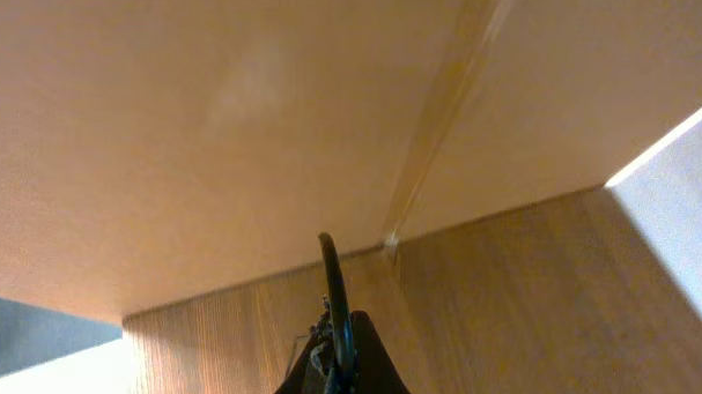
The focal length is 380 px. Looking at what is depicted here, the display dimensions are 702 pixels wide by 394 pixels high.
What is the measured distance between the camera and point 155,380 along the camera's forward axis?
474 millimetres

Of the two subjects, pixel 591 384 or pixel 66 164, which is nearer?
pixel 66 164

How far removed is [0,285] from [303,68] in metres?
0.345

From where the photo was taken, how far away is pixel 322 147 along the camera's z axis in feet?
0.987

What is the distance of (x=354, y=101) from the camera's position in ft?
0.862

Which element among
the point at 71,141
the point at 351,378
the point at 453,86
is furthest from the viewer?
the point at 453,86

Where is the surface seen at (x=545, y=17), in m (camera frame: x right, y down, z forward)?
(0.129, -0.119, 0.246)

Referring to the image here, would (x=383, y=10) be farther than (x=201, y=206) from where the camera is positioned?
No

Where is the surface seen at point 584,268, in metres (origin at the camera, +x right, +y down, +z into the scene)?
(0.365, 0.112, 0.579)

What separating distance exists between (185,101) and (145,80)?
2.4cm

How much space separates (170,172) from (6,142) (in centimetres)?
8.9

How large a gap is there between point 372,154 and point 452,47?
4.62 inches

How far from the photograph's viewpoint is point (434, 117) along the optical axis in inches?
12.42

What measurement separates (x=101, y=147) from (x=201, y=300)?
345 mm

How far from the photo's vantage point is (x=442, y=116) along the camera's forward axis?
0.317m

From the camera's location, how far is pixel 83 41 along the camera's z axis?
0.172 m

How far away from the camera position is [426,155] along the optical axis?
368 mm

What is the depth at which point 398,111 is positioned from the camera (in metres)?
0.291

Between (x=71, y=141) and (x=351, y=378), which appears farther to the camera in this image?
(x=71, y=141)

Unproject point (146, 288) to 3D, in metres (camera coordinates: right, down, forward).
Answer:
(-0.243, 0.108, 0.444)

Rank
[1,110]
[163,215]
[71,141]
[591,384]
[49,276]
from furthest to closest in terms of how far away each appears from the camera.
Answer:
1. [591,384]
2. [49,276]
3. [163,215]
4. [71,141]
5. [1,110]

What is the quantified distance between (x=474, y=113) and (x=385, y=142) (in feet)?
0.269

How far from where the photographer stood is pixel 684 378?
51.2 cm
